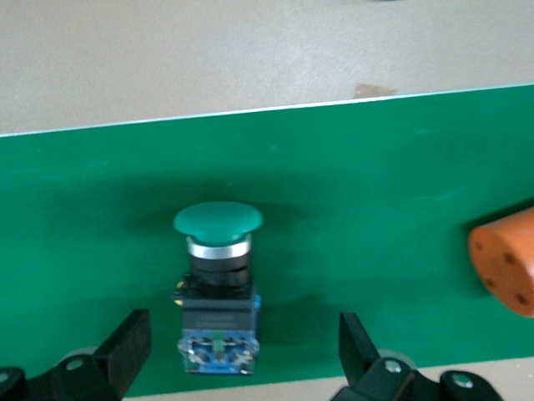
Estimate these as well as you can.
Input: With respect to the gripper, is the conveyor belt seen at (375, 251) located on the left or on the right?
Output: Right, that's it.
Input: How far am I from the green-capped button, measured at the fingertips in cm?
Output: It's 3.5 centimetres.
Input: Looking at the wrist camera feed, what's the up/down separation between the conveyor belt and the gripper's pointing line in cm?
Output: 3.4 centimetres up in the tool frame.
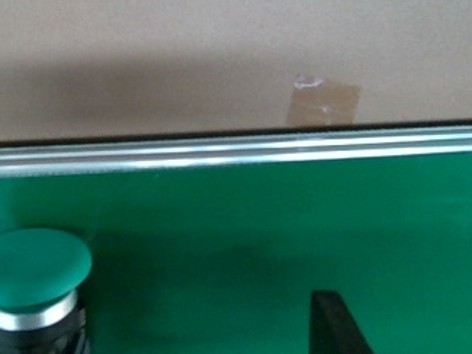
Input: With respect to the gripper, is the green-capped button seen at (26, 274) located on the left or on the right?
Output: Left, that's it.
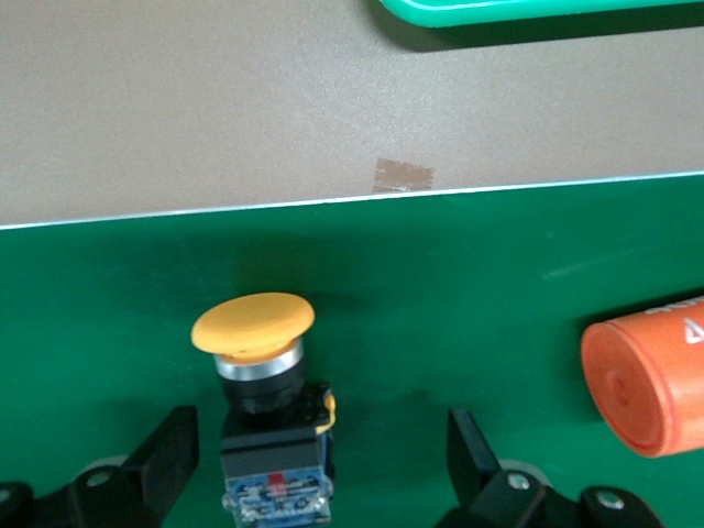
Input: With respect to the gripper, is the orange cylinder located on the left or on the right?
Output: Right, that's it.
